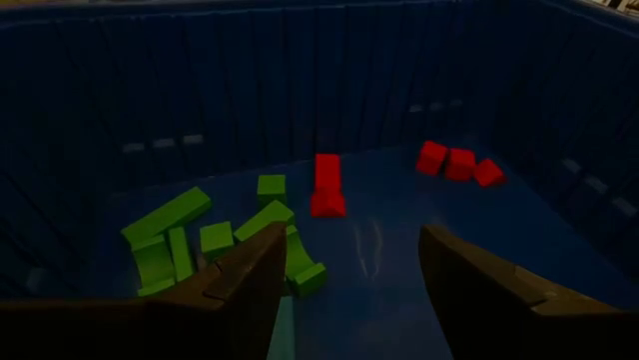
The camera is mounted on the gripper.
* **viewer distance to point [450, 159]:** 0.412 meters
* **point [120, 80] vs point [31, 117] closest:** point [31, 117]
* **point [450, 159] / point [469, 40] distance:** 0.143 meters
